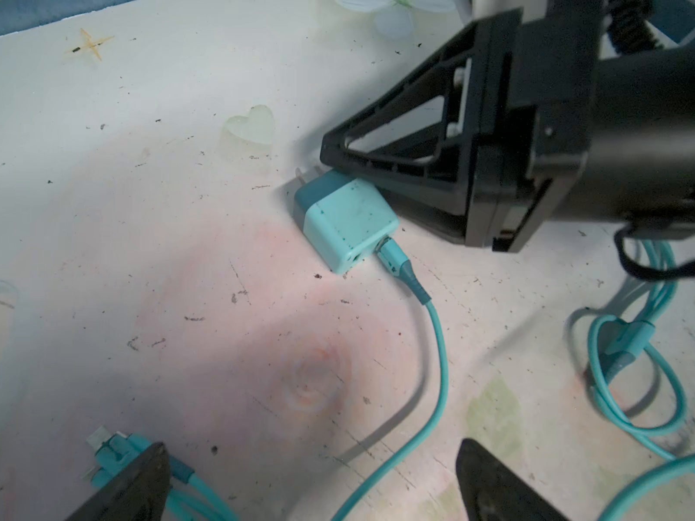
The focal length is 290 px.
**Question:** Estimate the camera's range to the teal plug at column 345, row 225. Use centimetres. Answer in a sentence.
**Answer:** From where the picture was taken, the teal plug at column 345, row 225 is about 15.3 cm away.

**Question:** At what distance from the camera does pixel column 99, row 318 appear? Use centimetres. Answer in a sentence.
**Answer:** In camera coordinates, pixel column 99, row 318 has a depth of 13.3 cm.

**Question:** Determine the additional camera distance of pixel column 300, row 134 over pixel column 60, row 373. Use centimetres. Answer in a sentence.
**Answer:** The range offset of pixel column 300, row 134 beyond pixel column 60, row 373 is 8.4 cm.

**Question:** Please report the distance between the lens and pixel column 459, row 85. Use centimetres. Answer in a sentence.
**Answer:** In camera coordinates, pixel column 459, row 85 has a depth of 13.3 cm.

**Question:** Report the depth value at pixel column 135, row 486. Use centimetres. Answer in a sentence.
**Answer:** Looking through the camera, pixel column 135, row 486 is about 6.4 cm away.

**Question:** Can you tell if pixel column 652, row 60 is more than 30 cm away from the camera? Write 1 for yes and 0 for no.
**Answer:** 0

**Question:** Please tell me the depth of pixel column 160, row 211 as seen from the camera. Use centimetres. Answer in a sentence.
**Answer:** The range from the camera to pixel column 160, row 211 is 16.2 cm.

